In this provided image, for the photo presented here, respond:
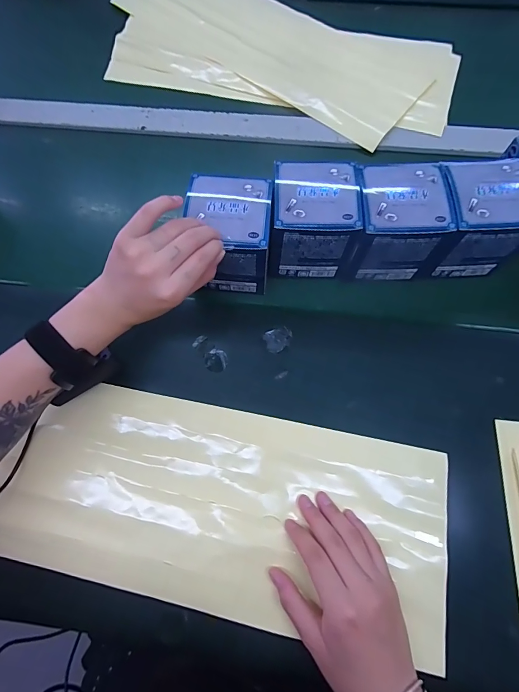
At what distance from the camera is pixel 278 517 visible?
323mm

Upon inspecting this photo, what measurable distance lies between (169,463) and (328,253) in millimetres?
255

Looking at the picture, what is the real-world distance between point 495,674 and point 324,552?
159 mm

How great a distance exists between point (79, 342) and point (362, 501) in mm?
280

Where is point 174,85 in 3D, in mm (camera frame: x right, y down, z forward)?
(-124, -379, 505)

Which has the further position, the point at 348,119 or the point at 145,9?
the point at 145,9

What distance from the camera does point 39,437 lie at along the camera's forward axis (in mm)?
343

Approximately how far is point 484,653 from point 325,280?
1.143 feet

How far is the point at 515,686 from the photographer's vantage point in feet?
0.956

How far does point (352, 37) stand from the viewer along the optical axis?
545 mm

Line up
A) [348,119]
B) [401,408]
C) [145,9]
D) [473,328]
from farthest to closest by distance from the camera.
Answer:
[145,9] → [348,119] → [473,328] → [401,408]

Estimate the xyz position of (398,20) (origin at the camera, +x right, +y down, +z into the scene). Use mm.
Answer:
(216, -507, 549)

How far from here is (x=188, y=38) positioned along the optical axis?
0.524m

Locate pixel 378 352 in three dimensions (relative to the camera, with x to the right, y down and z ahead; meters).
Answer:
(0.122, 0.006, 0.375)

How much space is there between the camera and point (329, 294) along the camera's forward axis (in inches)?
15.78

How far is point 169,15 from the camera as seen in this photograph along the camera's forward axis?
531 mm

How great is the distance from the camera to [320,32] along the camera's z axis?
0.545m

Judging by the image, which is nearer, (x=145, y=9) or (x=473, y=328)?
(x=473, y=328)

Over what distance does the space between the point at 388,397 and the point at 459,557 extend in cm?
14.1

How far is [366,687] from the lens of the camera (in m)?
0.256

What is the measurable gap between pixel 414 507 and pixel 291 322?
0.205 metres

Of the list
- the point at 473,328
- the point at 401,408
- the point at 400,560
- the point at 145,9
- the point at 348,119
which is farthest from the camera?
the point at 145,9

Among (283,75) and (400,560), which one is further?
(283,75)
